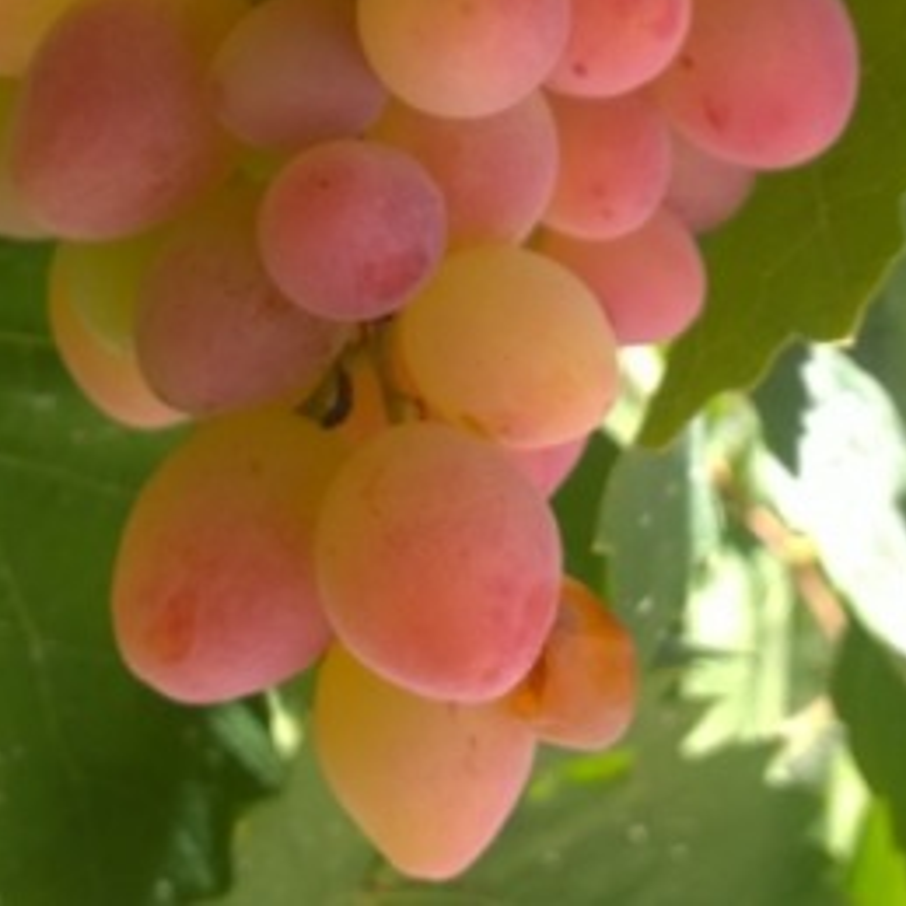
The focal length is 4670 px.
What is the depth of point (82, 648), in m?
0.502
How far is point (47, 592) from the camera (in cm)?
50.4
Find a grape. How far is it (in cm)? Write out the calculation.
Position in the image: (225, 557)
Edge pixels: (183, 701), (271, 411)
Apparent size = sqrt((271 - 183)**2 + (701 - 411)**2) = 303 px
Actual size ~ 2.9 cm
Depth = focal length * actual size / apparent size = 4670 * 2.9 / 303 = 44.7 cm
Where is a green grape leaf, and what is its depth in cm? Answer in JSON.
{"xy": [872, 162], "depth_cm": 48.3}
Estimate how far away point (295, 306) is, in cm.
44.0
